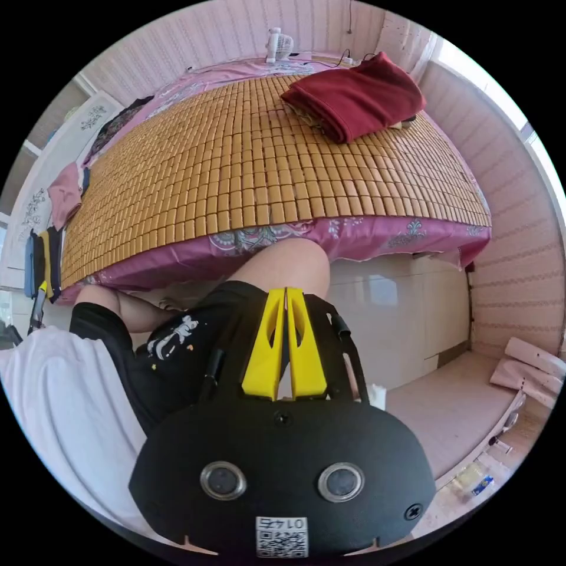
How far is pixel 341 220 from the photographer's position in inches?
9.81
